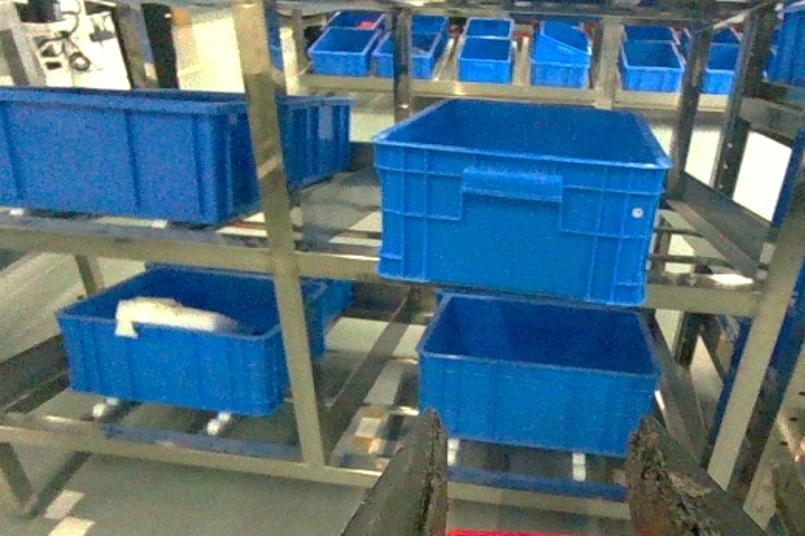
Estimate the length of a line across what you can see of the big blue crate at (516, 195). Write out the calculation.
Physical size ≈ 29.6 cm
Edge pixels: (381, 180), (654, 212)
Apparent size = √((654 - 381)² + (212 - 180)²) = 275 px
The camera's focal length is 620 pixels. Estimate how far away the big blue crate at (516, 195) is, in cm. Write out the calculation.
Depth = focal length × physical size / apparent size = 620 × 29.6 / 275 = 66.7 cm
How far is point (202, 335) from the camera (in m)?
1.10
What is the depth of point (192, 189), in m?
0.89
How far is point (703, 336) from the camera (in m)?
1.53
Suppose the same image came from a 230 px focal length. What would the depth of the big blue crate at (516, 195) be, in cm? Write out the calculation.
Depth = focal length × physical size / apparent size = 230 × 29.6 / 275 = 24.8 cm
